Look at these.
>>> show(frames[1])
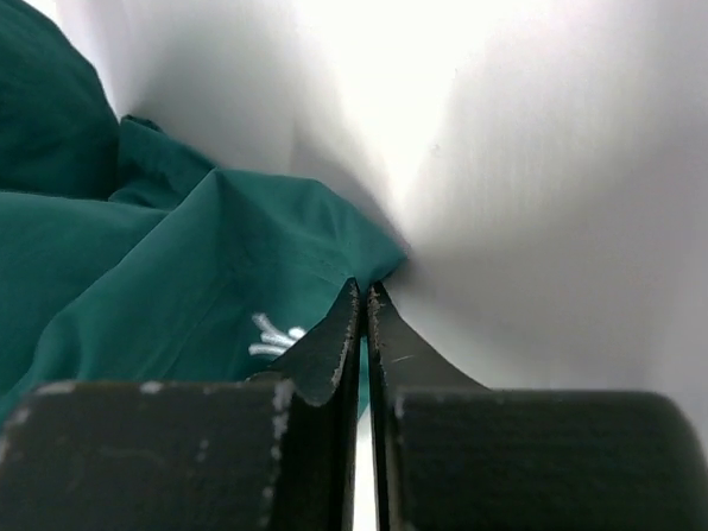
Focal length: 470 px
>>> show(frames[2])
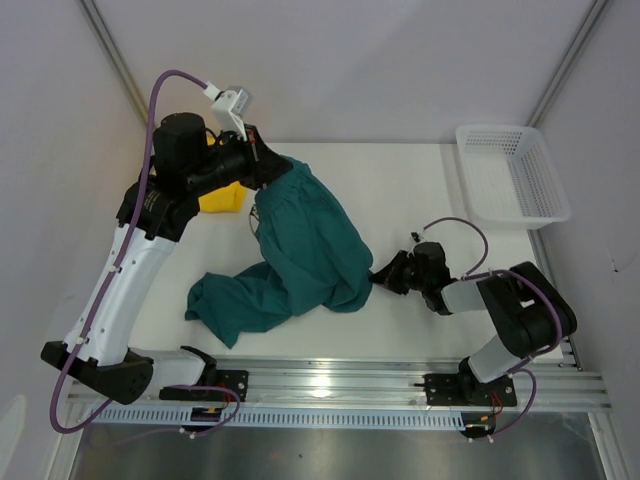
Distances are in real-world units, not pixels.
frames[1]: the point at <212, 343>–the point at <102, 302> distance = 4.6 cm
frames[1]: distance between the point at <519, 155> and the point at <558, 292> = 3.6 cm
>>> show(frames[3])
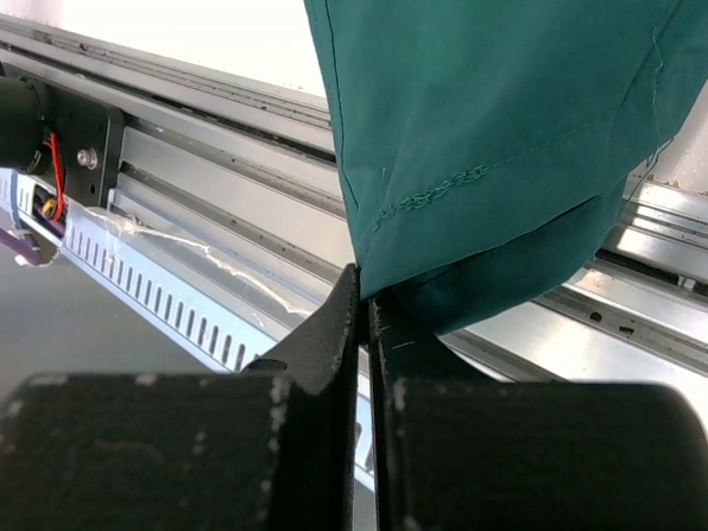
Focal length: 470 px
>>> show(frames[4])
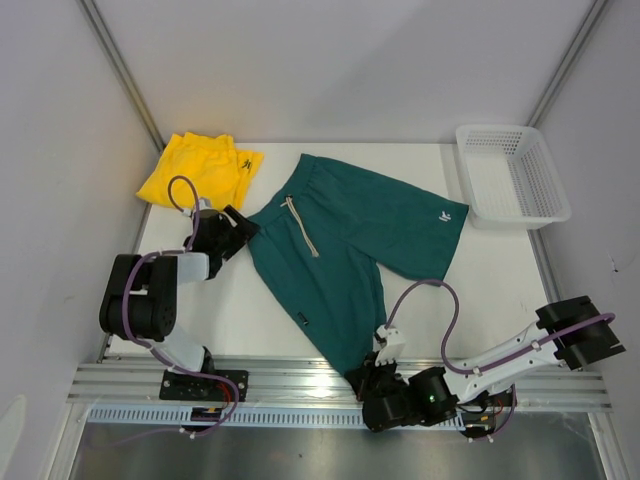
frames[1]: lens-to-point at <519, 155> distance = 11.6 cm
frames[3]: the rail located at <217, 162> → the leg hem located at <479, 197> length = 17.8 cm
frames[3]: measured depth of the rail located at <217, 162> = 27.7 cm
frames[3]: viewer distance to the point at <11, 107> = 31.8 cm
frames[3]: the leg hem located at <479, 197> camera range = 15.2 cm
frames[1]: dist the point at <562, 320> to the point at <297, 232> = 9.6 cm
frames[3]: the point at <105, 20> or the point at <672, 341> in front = the point at <672, 341>
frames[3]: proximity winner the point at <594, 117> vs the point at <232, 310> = the point at <594, 117>
